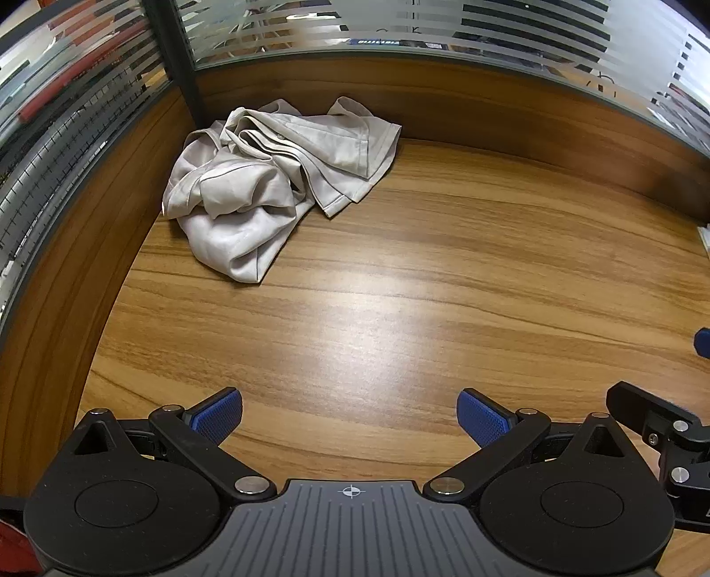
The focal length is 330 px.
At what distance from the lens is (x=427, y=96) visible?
354mm

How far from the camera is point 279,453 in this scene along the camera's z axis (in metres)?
0.251

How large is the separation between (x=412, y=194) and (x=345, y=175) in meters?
0.084

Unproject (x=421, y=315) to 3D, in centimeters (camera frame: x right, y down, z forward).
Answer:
(6.2, 0.6, 29.9)

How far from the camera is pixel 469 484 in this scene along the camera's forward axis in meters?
0.063

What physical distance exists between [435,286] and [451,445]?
0.484 feet

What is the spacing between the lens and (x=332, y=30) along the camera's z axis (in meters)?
0.303

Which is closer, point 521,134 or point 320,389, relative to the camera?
point 320,389

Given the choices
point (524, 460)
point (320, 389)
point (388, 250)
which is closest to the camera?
point (524, 460)

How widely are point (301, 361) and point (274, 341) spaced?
33mm

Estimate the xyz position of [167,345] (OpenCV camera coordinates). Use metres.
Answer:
(-0.189, 0.037, 0.303)

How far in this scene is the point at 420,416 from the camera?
0.843ft

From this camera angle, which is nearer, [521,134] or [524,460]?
[524,460]

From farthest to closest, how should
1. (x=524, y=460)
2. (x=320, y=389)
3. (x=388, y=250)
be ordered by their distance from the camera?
(x=388, y=250) → (x=320, y=389) → (x=524, y=460)

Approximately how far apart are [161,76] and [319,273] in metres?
0.400

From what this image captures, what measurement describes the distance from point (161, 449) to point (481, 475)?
89mm

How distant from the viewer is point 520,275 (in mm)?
309

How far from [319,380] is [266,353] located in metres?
0.056

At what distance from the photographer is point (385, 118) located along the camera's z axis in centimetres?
39.5

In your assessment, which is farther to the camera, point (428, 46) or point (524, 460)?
point (428, 46)

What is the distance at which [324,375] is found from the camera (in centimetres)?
28.0

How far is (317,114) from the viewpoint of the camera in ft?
1.329

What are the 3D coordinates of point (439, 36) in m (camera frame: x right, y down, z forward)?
(0.104, -0.324, 0.287)
